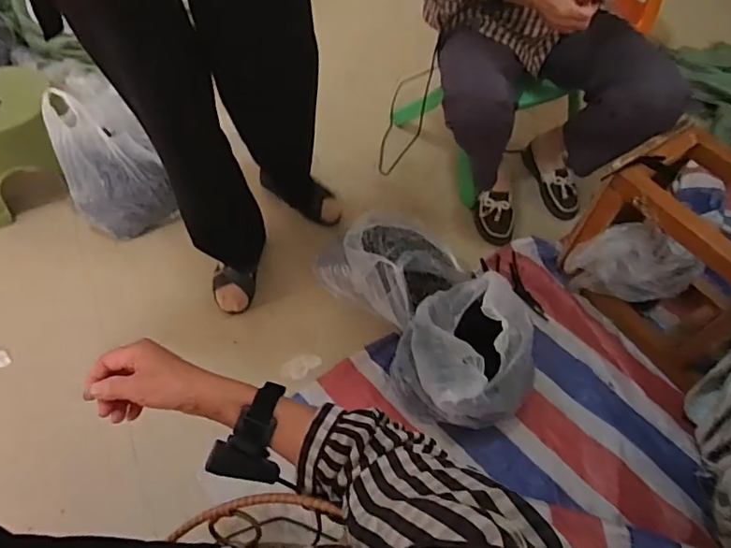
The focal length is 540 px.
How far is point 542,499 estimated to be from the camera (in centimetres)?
93.6

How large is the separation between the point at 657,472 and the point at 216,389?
0.775 metres

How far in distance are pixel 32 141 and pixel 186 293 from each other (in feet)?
1.683

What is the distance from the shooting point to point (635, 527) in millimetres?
883

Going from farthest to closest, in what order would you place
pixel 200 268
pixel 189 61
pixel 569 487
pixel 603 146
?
pixel 200 268
pixel 603 146
pixel 569 487
pixel 189 61

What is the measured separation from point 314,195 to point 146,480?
66.3 cm

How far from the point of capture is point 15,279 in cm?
115.9

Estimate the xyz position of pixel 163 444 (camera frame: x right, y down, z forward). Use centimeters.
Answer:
(-37.4, 31.6, 99.0)

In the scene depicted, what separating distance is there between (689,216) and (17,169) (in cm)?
135.1

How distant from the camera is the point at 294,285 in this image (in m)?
1.136

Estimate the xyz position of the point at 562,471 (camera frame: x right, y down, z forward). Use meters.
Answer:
(0.339, 0.342, 0.942)

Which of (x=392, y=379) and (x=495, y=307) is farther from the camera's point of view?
(x=392, y=379)

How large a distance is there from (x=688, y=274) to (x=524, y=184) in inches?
19.09

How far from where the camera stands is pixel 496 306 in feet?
3.062

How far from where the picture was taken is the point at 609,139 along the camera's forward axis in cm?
102.0

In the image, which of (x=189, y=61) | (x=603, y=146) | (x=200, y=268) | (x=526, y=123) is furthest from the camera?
(x=526, y=123)

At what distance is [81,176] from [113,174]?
0.065 m

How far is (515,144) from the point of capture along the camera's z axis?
4.715 feet

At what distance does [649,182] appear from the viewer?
885mm

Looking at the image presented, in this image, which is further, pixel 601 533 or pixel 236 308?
pixel 236 308

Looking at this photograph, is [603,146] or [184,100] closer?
[184,100]

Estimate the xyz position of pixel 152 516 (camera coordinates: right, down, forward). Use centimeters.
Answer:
(-38.3, 43.5, 96.0)

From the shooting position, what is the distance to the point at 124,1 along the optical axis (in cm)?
66.9
